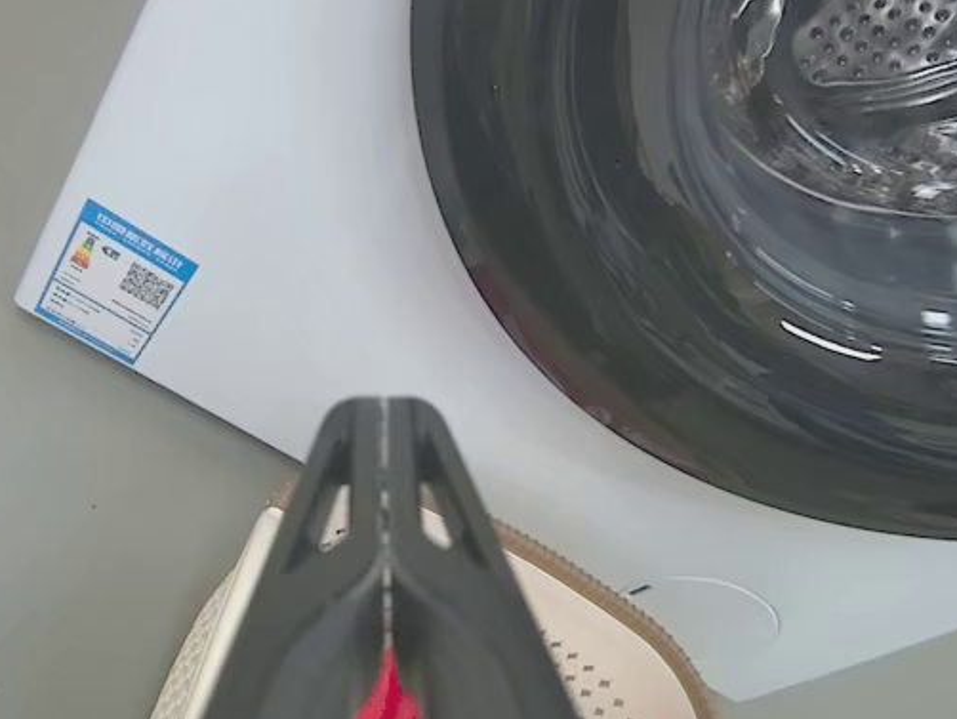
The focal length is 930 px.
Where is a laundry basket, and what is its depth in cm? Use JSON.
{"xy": [635, 689], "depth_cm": 54.0}
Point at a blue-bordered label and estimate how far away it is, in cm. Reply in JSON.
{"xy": [119, 279], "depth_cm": 52.6}
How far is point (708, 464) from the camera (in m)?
0.474
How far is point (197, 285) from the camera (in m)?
0.515
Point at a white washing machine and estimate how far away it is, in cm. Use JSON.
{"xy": [872, 79], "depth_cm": 39.9}
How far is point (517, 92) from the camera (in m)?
0.378
